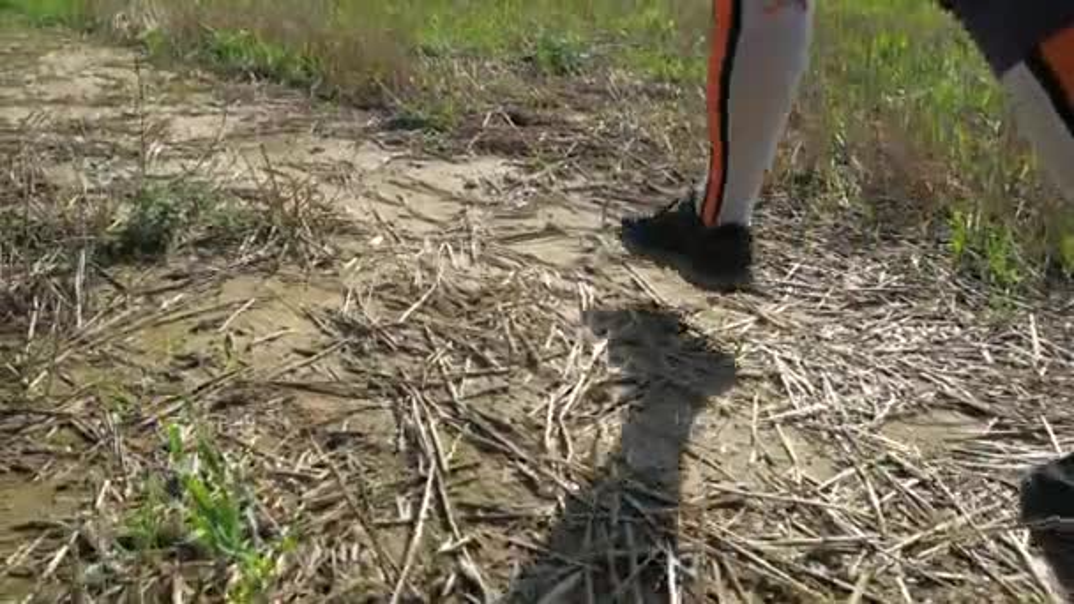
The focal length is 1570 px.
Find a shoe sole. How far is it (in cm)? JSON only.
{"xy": [688, 269], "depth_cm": 304.8}
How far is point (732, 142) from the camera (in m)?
2.93
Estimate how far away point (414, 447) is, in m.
2.58
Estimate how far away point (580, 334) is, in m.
2.98
